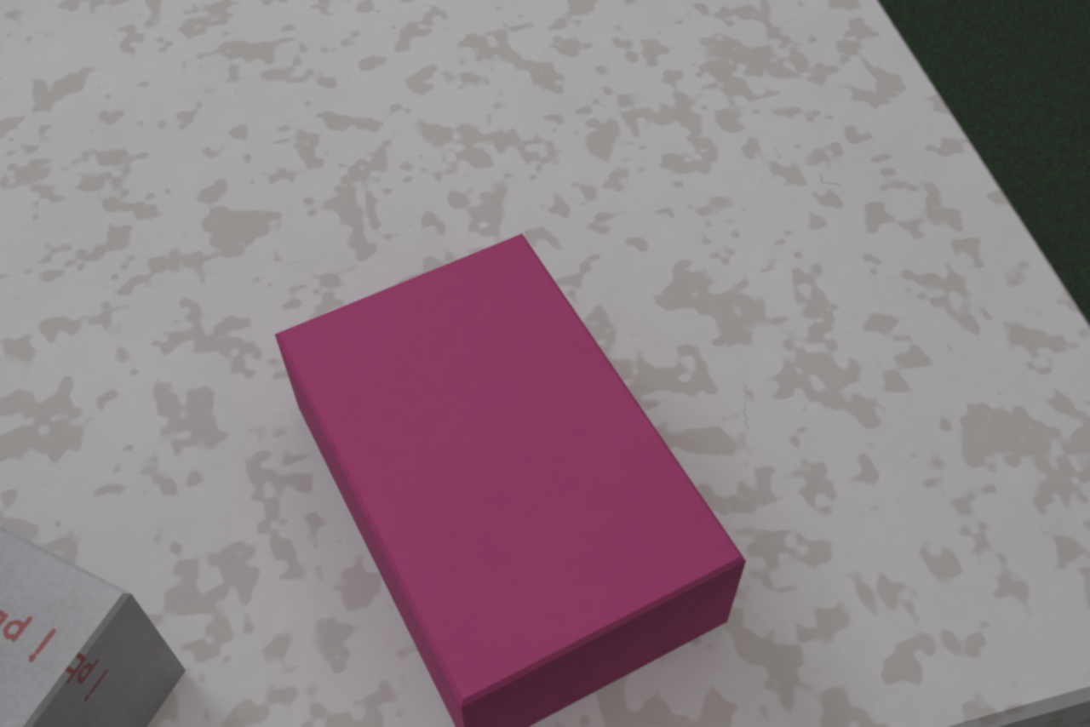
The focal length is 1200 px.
Seen from the camera, of the point at x=170, y=383 and the box at x=508, y=487 the further one is the point at x=170, y=383.
The estimated depth of the point at x=106, y=641 from the camera is nineteen centimetres.
The point at x=610, y=455 and the box at x=508, y=487 sit about two centimetres from each other.
From the point at x=524, y=339 to the point at x=106, y=641 it is nine centimetres.
The point at x=35, y=376 is at a depth of twenty-six centimetres.
The point at x=496, y=680 sits nineteen centimetres from the camera.
The camera depth at the point at x=407, y=610 is twenty-one centimetres.
